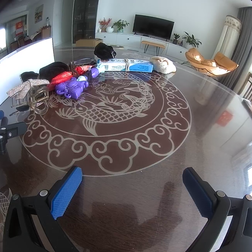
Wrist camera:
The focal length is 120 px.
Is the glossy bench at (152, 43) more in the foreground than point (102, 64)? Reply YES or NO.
NO

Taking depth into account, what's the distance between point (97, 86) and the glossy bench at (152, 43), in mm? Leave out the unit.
2464

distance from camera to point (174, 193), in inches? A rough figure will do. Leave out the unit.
4

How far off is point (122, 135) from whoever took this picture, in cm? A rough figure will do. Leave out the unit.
15

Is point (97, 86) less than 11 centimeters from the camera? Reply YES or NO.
NO

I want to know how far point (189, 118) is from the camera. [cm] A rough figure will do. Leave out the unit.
19

